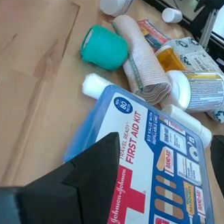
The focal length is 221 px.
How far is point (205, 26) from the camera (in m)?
0.755
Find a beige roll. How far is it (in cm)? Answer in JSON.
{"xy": [143, 59], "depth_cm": 35.3}
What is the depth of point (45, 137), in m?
0.208
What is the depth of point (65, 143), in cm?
21.6
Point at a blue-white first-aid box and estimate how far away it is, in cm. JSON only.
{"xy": [150, 163], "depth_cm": 20.3}
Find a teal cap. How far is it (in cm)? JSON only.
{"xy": [104, 47], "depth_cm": 32.6}
